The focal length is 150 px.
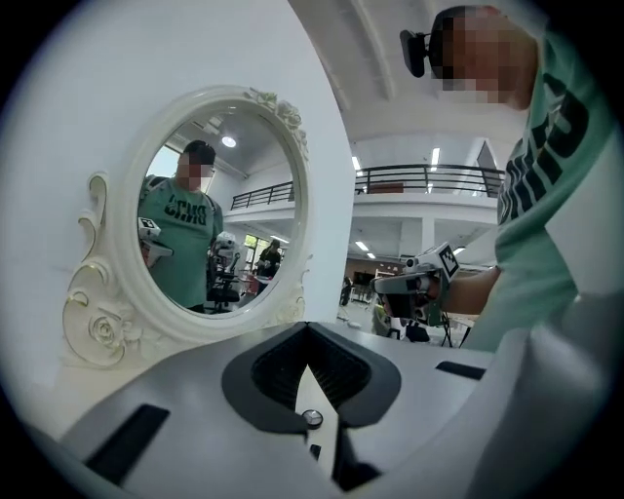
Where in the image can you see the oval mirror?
(210, 205)

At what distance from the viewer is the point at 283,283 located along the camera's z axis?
0.475 metres

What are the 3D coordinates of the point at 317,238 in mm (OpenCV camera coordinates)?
(23, -48, 616)

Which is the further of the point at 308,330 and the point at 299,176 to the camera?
the point at 299,176

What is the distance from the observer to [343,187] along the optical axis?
0.915 meters

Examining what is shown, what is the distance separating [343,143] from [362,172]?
298.0 centimetres

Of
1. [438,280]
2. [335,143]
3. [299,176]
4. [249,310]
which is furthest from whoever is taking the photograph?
[335,143]

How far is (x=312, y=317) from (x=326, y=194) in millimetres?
581

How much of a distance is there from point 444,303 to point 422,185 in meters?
3.787

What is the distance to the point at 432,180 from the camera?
2.682 metres

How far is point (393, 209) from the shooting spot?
104.59 inches

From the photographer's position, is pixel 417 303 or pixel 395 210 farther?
pixel 395 210

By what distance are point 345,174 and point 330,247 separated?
565 mm

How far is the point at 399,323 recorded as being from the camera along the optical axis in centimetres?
134.0

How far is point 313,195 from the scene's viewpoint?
540 millimetres

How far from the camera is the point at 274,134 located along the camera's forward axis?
399 mm

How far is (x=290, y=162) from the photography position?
47.6 centimetres

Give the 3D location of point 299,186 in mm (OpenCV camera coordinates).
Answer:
(-44, -232, 513)
